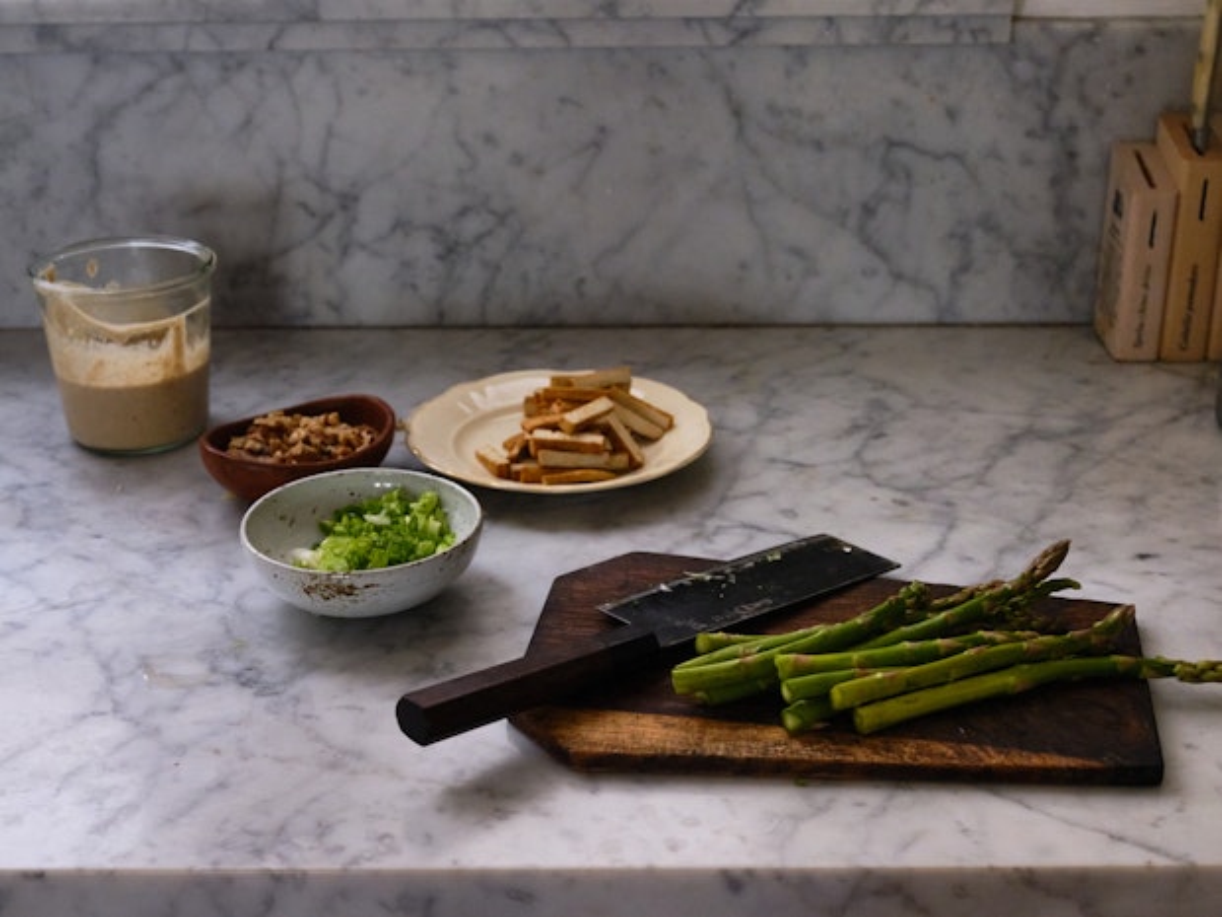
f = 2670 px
the white ceramic plate span - 0.7ft
size winner the cleaver knife or the white ceramic bowl at x=357, y=586 - The cleaver knife
the green asparagus spear at x=984, y=661 or the white ceramic plate farther away - The white ceramic plate
the green asparagus spear at x=984, y=661 measured length - 0.6ft
